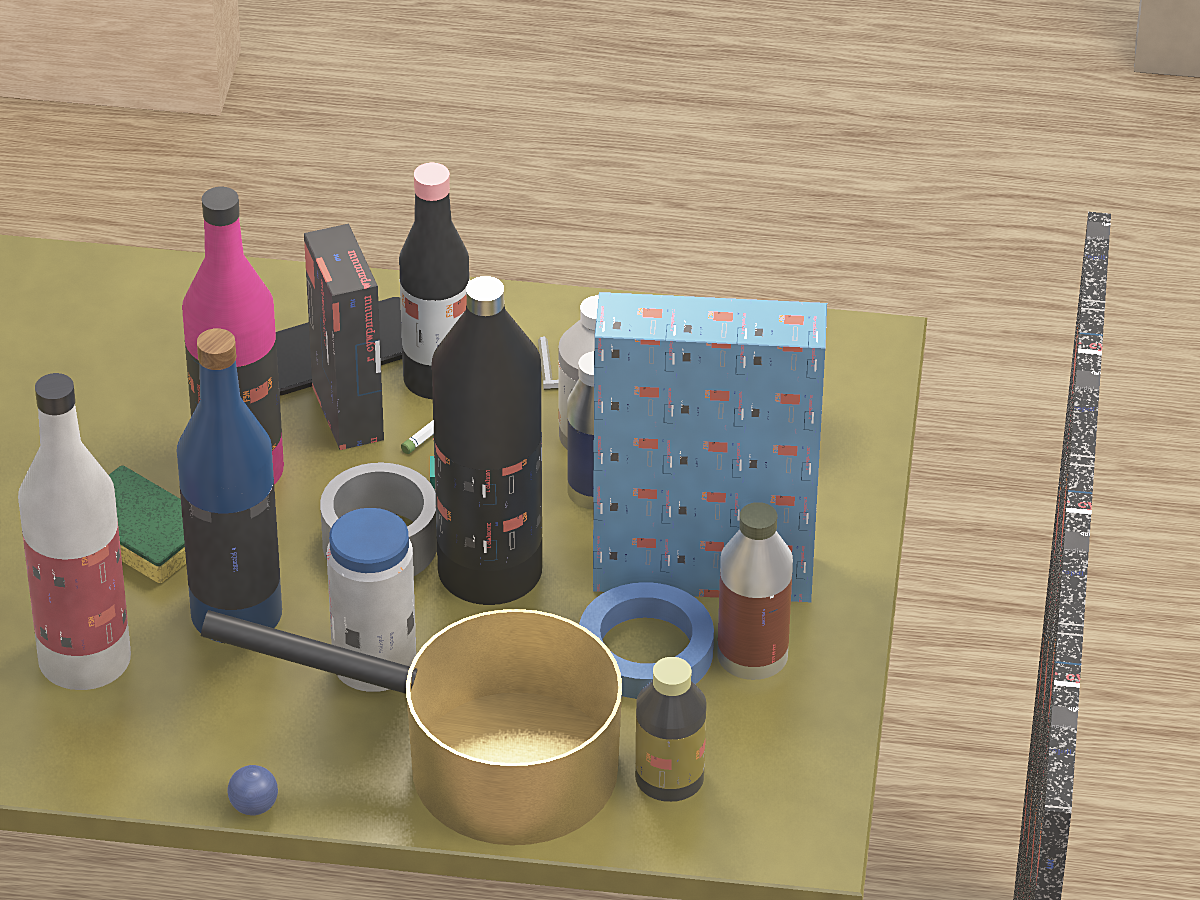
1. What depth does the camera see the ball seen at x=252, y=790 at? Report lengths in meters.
The camera sees the ball seen at x=252, y=790 at a depth of 3.35 m.
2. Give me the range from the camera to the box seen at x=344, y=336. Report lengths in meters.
The distance from the camera to the box seen at x=344, y=336 comes out to 3.60 m.
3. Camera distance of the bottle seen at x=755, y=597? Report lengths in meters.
In camera coordinates, the bottle seen at x=755, y=597 has a depth of 3.42 m.
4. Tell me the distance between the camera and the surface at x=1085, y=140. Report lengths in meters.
In camera coordinates, the surface at x=1085, y=140 has a depth of 5.25 m.
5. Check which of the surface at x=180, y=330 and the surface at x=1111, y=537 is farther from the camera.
Between the surface at x=180, y=330 and the surface at x=1111, y=537, the greater distance from the camera belongs to the surface at x=1111, y=537.
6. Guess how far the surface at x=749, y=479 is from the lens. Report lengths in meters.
The estimated depth of the surface at x=749, y=479 from the camera is 3.46 m.
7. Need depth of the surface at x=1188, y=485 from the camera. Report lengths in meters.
Relative to the camera, the surface at x=1188, y=485 sits at a depth of 4.81 m.
